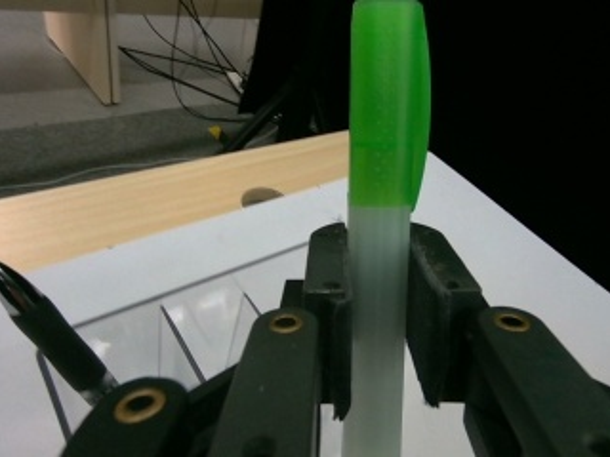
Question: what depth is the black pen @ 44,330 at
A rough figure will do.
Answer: Roughly 14 cm.

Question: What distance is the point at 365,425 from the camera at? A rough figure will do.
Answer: Roughly 8 cm.

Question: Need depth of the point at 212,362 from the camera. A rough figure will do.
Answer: Roughly 26 cm.

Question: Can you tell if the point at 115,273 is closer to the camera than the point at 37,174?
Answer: Yes.

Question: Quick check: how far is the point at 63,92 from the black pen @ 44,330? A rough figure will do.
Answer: Roughly 178 cm.

